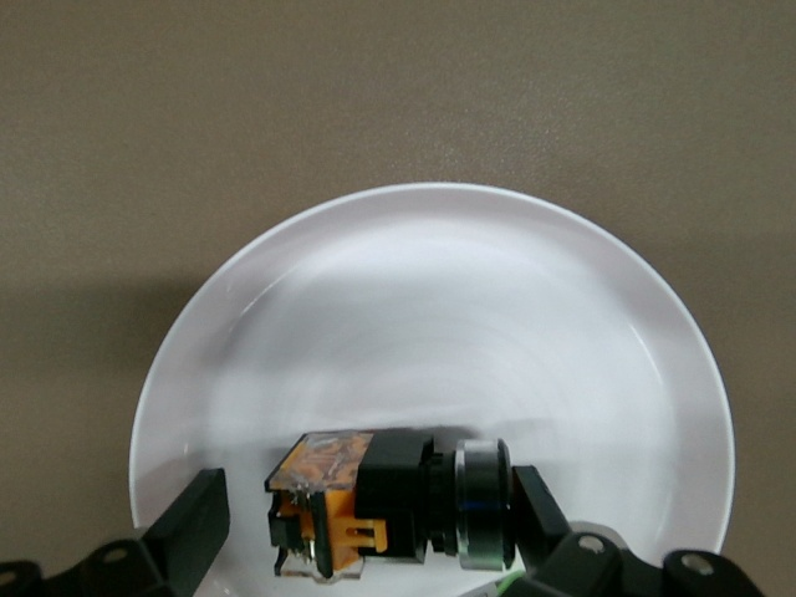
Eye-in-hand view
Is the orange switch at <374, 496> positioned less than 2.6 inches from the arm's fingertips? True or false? True.
